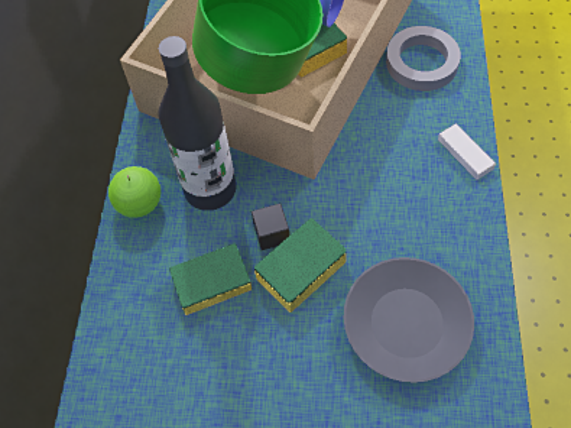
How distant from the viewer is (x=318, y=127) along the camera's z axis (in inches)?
38.05

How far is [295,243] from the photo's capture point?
37.87 inches

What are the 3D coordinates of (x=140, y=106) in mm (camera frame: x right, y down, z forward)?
(-220, -165, 1110)

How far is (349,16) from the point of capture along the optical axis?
1.197 metres

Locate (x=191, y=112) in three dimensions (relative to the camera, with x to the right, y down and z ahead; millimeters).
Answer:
(-110, -120, 855)

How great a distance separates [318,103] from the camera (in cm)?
111.3

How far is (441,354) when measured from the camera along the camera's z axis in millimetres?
909

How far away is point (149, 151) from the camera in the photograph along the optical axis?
1.090 meters

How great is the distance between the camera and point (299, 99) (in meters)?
1.119

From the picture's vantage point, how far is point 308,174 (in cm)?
104.5

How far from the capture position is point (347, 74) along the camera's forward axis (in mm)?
1001

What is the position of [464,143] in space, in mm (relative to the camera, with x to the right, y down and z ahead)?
(260, -102, 1047)
